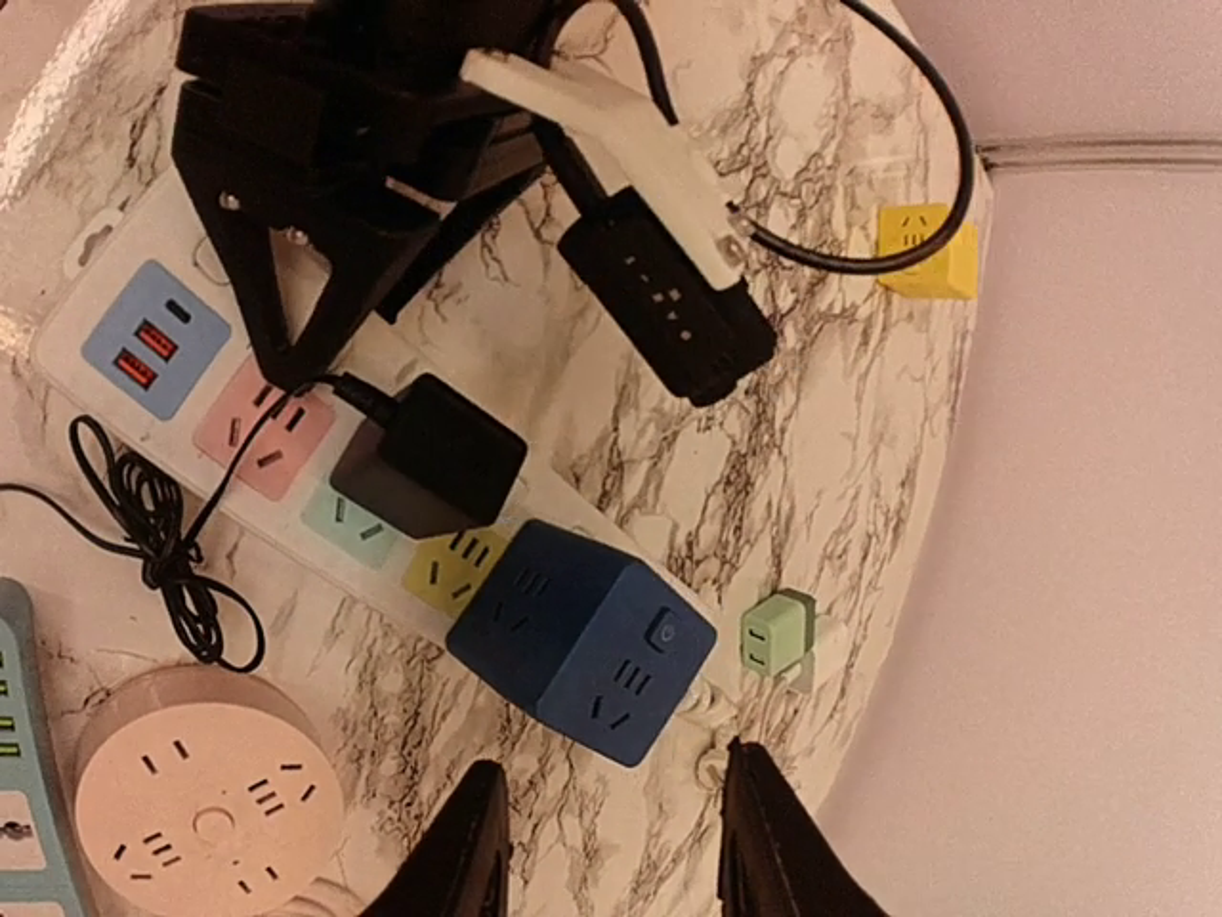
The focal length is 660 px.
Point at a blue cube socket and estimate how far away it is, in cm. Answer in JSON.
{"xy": [579, 635], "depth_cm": 18.9}
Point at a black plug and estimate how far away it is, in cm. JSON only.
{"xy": [701, 335], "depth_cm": 14.1}
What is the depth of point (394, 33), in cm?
10.9
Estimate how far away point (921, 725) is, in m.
0.524
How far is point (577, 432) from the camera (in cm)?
28.9
